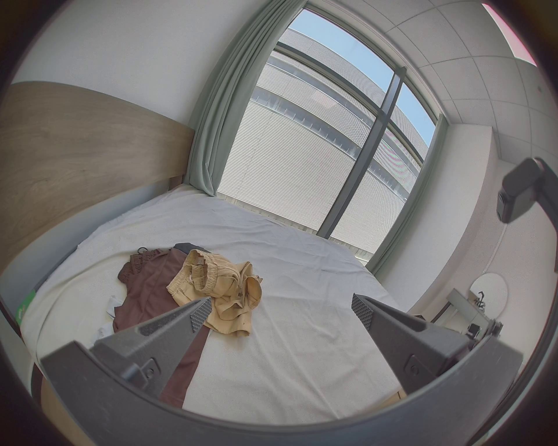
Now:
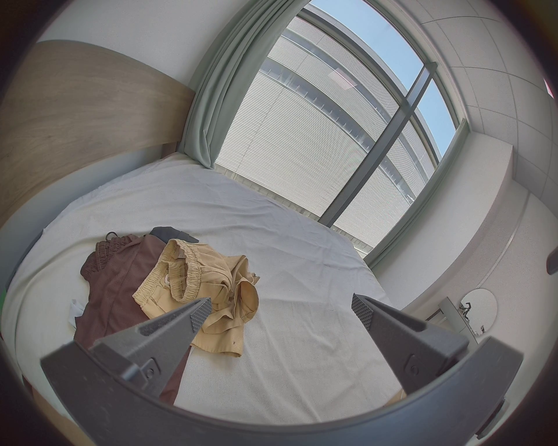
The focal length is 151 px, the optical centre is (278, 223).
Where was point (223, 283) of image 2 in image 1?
[234, 276]
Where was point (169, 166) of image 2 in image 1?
[179, 196]
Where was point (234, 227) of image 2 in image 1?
[239, 243]
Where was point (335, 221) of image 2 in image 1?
[332, 232]
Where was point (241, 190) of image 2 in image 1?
[242, 213]
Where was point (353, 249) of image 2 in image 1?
[352, 257]
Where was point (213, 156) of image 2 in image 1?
[215, 185]
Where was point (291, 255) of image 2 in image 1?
[290, 263]
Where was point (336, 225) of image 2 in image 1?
[333, 236]
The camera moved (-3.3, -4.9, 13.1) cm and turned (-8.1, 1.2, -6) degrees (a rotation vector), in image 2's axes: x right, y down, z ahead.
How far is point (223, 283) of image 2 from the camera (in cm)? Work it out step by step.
In image 1: (234, 276)
Lens distortion: small
Without the rotation = (234, 276) rotated by (8.1, -1.2, 6) degrees = (228, 248)
Parallax in y = 248 - 283 = -35 px
Pixels from centre = 248 - 223 = 25 px
Depth = (focal length * move down - pixels from centre * move ahead) / parallax = (151 * (-4.9) - 25 * 13.1) / (-35) = (-739.9 - 327.5) / (-35) = -1067.4 / (-35) = 30.5 cm
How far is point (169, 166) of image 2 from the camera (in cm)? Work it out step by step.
In image 1: (179, 196)
Lens distortion: too large to triangulate
Depth ~ 75.3 cm
